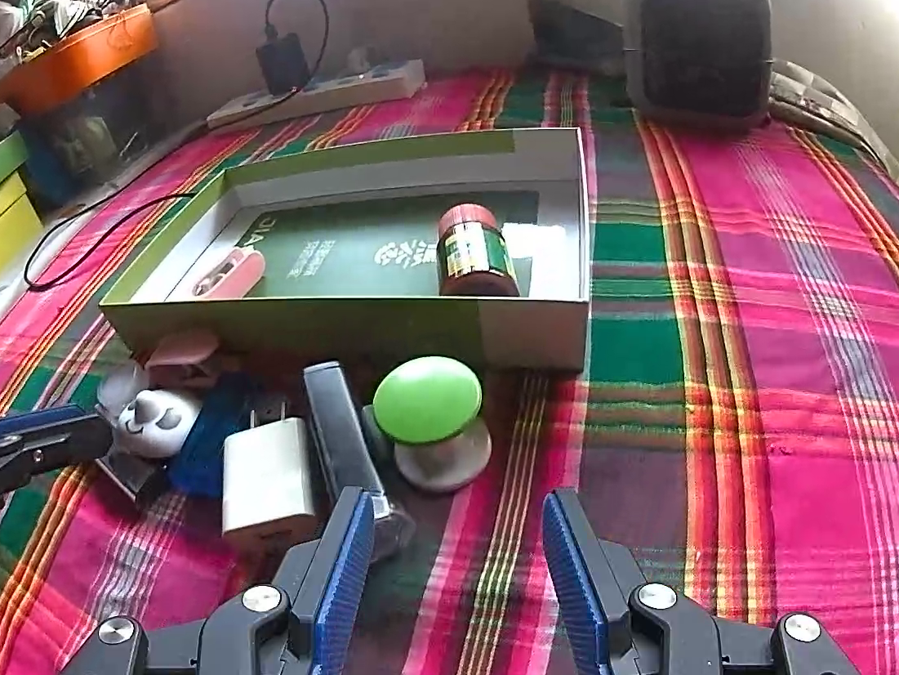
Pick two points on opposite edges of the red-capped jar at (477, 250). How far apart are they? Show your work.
Physical size ~ 2.9 cm
Edges: (437, 250), (507, 250)
Size in pixels = 507 - 437 = 70 px
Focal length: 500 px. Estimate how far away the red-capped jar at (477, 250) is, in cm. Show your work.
Distance from the camera = focal length * physical size / size in pixels = 500 * 2.9 / 70 = 20.7 cm
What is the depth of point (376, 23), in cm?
48.3
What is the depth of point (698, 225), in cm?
23.9
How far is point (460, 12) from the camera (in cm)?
45.8
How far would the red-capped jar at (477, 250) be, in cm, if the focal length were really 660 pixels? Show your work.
Distance from the camera = focal length * physical size / size in pixels = 660 * 2.9 / 70 = 27.3 cm
